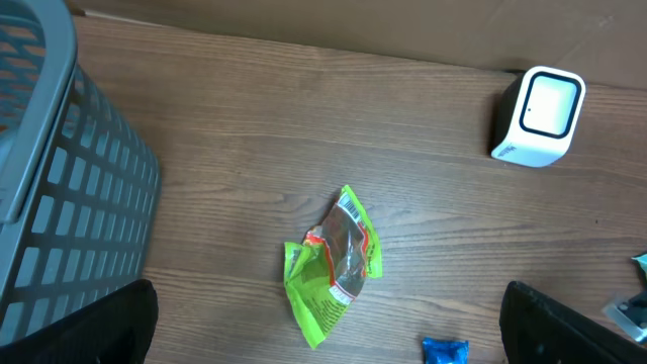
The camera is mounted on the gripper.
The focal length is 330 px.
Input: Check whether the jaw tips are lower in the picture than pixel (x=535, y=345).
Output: No.
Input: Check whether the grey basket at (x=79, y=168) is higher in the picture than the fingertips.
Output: Yes.
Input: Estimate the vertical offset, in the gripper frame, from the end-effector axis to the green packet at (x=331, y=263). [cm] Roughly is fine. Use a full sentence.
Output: For the arm to point straight at the green packet at (x=331, y=263), its up/down shift in the gripper's own frame is 19 centimetres down.
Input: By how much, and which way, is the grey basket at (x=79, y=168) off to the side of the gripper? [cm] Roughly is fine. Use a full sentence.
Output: The lateral move that lines the hand up with the grey basket at (x=79, y=168) is 21 centimetres to the left.
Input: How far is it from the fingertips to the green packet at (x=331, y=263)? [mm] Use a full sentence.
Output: Measured from the fingertips, the green packet at (x=331, y=263) is 316 millimetres away.
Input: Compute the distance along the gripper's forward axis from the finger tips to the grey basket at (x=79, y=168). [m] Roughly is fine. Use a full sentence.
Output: The approach depth from the fingertips to the grey basket at (x=79, y=168) is about 0.18 metres.
